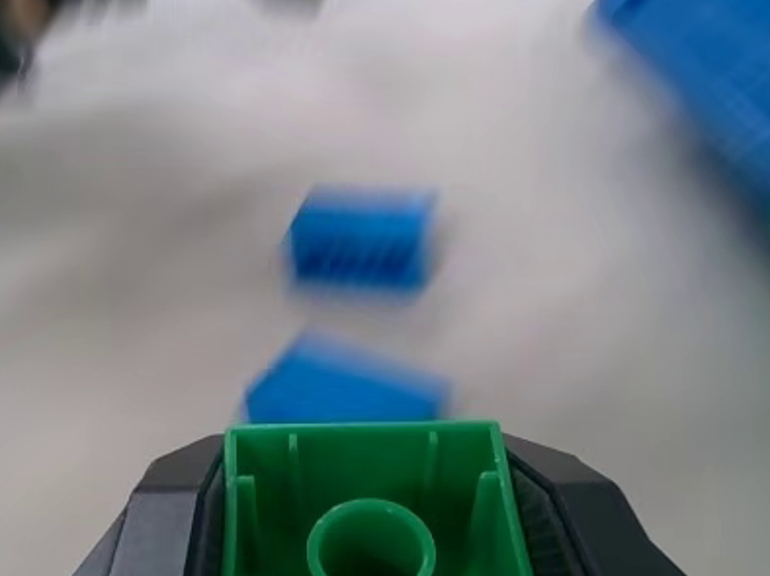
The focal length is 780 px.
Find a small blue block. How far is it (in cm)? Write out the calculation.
Pixel: (354, 235)
Edge pixels: (290, 232), (426, 241)
Size in the image = √((426 - 290)² + (241 - 232)²) = 136 px
Physical size ≈ 3.4 cm
Depth = focal length × physical size / size in the image = 780 × 3.4 / 136 = 19.5 cm
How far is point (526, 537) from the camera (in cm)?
7.7
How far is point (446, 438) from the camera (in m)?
0.085
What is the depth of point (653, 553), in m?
0.067
